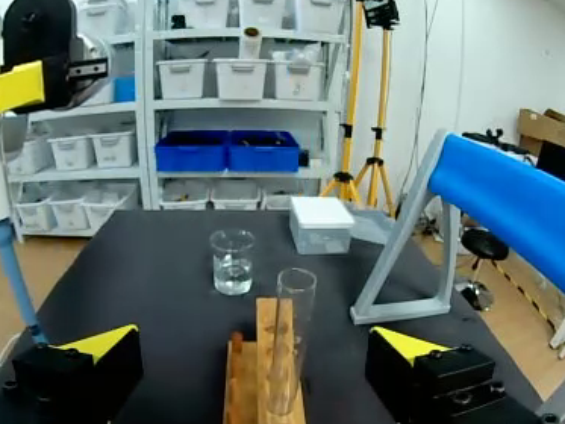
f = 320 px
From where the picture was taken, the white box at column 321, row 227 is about 0.57 meters away.
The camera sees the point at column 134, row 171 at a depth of 1.85 meters.
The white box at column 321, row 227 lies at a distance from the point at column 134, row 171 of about 1.65 meters.
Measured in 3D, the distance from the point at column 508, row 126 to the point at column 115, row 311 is 3.44 meters.
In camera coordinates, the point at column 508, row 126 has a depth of 2.53 meters.
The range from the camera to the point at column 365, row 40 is 2.10 meters.
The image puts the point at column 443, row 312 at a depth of 0.44 meters.
